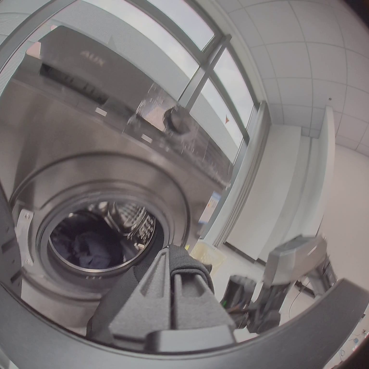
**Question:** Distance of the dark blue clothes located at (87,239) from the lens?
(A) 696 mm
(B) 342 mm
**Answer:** B

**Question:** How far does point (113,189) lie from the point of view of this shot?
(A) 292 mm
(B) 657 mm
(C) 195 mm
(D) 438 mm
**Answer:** C

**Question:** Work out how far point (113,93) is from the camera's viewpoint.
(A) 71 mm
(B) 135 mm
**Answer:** B

